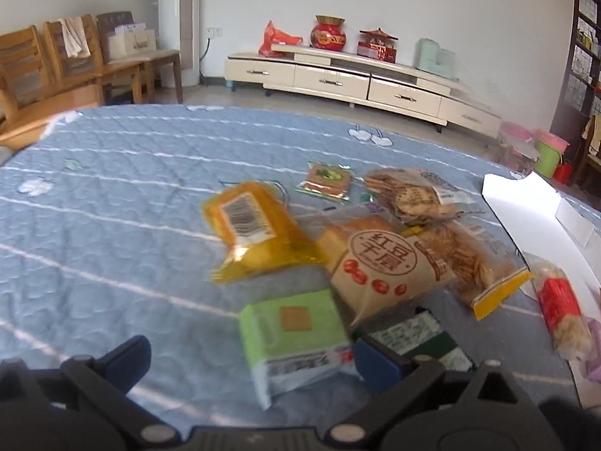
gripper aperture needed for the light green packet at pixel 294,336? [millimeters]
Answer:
The light green packet at pixel 294,336: about 54 mm.
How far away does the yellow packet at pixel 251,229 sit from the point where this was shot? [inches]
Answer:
7.3 in, roughly.
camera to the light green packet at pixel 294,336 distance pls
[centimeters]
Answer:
The depth is 15.8 cm.
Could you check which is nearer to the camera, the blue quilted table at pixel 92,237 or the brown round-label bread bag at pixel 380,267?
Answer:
The brown round-label bread bag is in front.
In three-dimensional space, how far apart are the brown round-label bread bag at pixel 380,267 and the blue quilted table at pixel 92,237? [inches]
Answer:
Best guess: 8.5 in.
